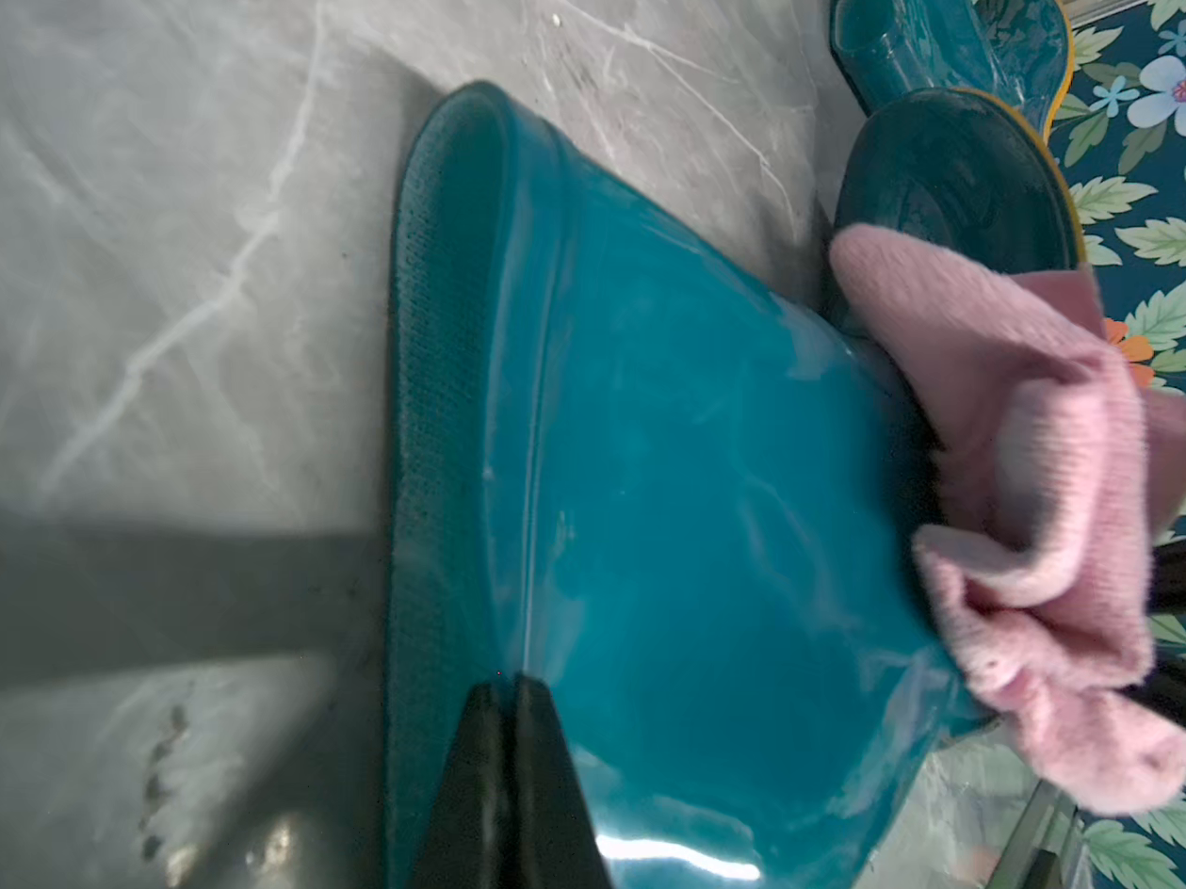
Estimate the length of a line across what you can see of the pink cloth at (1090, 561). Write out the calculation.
Physical size ~ 16.2 cm
Opposite edges: (1010, 278), (1160, 803)
Apparent size = sqrt((1160 - 1010)**2 + (803 - 278)**2) = 546 px
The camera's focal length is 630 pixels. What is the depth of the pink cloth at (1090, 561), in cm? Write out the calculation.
Distance from the camera = focal length * physical size / apparent size = 630 * 16.2 / 546 = 18.7 cm
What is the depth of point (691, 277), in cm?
14.7
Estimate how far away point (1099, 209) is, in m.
0.661
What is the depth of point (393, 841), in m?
0.096
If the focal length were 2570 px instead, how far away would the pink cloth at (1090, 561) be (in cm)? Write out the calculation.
Distance from the camera = focal length * physical size / apparent size = 2570 * 16.2 / 546 = 76.3 cm
